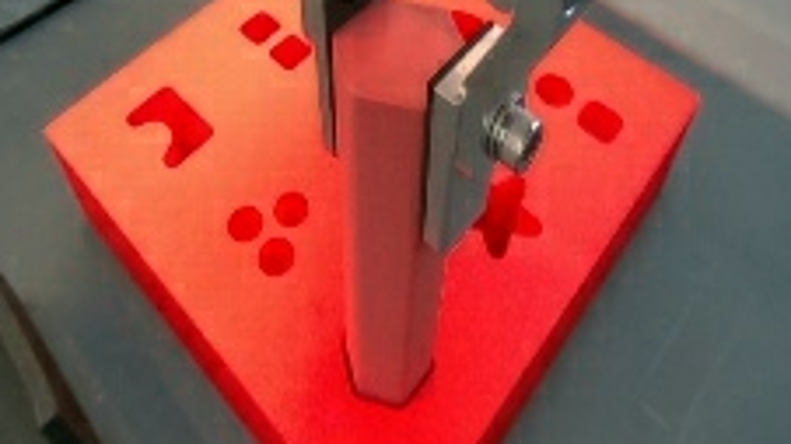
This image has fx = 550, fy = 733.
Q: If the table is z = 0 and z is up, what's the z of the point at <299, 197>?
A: about 4.8 cm
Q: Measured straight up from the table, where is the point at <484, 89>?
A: about 15.1 cm
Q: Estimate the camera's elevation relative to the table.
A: about 22.2 cm
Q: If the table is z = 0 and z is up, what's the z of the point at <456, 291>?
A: about 4.9 cm
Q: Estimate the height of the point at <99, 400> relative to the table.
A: about 0.0 cm
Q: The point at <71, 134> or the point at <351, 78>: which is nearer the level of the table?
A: the point at <71, 134>
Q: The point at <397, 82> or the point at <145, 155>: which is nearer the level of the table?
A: the point at <145, 155>
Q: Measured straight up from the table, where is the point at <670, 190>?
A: about 0.0 cm
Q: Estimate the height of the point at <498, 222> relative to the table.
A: about 3.4 cm
